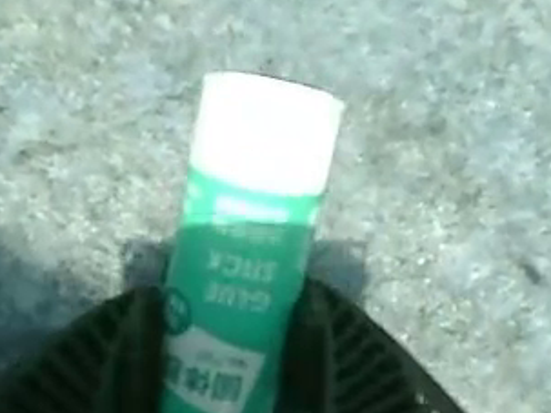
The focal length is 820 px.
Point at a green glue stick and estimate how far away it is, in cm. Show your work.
Location: (266, 130)
Edges: (167, 330), (281, 353)
Size in pixels = sqrt((281 - 167)**2 + (353 - 330)**2) = 116 px
Physical size ~ 1.7 cm
Depth = focal length * physical size / size in pixels = 820 * 1.7 / 116 = 12.0 cm
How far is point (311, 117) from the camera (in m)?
0.110
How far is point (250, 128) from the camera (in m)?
0.110
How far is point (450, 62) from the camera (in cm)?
12.1
